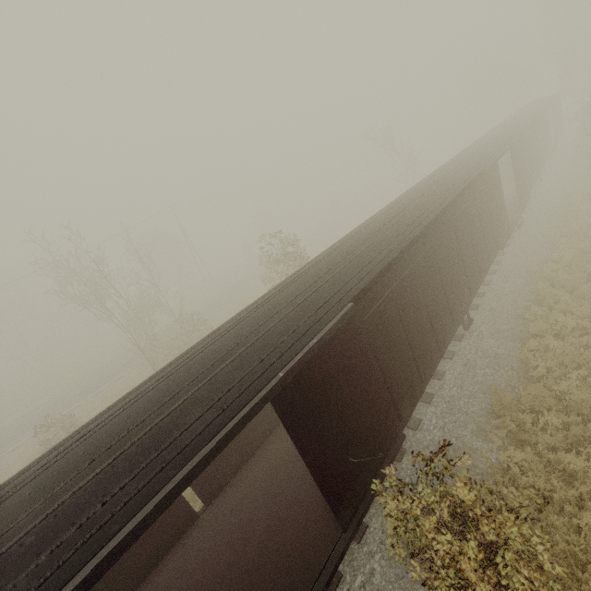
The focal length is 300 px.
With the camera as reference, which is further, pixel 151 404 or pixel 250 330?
pixel 250 330

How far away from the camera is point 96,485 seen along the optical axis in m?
3.62

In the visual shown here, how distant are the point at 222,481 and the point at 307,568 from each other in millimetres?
3107

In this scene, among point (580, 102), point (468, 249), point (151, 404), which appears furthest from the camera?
point (580, 102)

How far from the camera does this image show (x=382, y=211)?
1187cm

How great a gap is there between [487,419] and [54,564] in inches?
354

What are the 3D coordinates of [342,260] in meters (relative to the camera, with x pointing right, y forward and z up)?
(1.21, 7.65, 0.90)

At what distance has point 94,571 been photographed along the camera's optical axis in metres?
2.81

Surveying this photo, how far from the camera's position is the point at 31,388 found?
31.6 m

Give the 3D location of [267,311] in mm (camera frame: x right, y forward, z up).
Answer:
(-615, 6449, -353)

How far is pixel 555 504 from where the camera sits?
600cm

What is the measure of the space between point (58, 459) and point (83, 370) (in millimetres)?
32431

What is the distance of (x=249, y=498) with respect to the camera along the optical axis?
6957 millimetres

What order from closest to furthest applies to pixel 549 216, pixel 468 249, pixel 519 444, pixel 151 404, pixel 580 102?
pixel 151 404, pixel 519 444, pixel 468 249, pixel 549 216, pixel 580 102

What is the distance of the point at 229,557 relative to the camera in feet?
19.5

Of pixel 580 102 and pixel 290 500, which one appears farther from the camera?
pixel 580 102

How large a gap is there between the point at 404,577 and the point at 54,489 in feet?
20.5

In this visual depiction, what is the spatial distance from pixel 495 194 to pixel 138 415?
15.3m

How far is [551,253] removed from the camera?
1405cm

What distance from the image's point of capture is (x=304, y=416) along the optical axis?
4.88 meters

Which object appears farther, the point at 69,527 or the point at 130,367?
the point at 130,367
